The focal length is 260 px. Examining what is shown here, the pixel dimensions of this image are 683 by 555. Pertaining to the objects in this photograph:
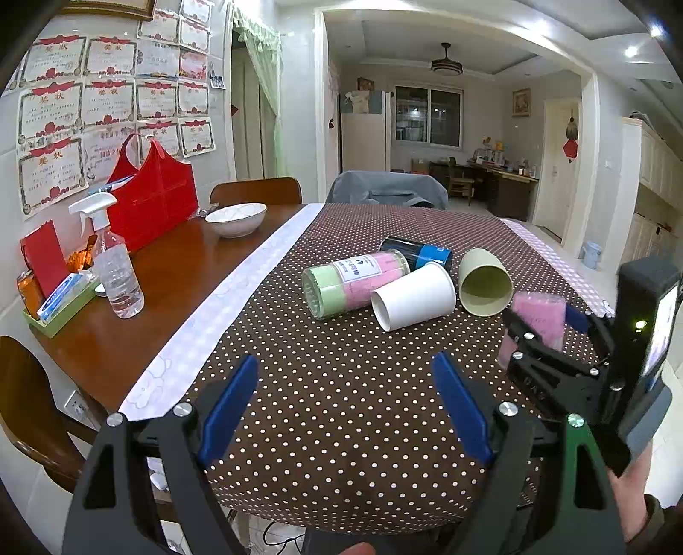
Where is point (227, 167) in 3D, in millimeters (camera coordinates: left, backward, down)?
(701, -1367, -727)

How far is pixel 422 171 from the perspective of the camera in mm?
4499

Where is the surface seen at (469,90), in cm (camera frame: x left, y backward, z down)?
(-240.6, -352.6, -373.6)

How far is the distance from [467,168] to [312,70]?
3.446m

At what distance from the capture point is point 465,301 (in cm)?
34.0

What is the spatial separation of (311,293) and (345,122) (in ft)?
12.619

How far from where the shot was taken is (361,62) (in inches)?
135.61

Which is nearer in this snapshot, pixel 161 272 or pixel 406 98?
pixel 161 272

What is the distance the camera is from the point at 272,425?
203mm

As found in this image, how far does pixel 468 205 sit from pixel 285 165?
9.913ft

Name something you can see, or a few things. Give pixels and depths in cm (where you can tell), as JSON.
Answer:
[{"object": "white cup", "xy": [412, 297], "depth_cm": 29.2}, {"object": "pale green cup", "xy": [485, 282], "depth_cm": 35.5}, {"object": "blue-and-black cup", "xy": [421, 251], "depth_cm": 37.2}, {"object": "red bag", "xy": [153, 192], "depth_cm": 62.5}, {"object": "white bowl", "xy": [235, 219]}, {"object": "green lid", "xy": [328, 291], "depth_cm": 30.4}]

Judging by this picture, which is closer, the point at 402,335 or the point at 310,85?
the point at 402,335

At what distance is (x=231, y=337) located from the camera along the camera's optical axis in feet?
0.992

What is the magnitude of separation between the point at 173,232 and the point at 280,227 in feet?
1.294

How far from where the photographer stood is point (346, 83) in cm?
335.5

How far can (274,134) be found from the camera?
2.046 metres

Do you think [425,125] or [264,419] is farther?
[425,125]

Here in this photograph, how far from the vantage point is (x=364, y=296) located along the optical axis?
1.051 feet
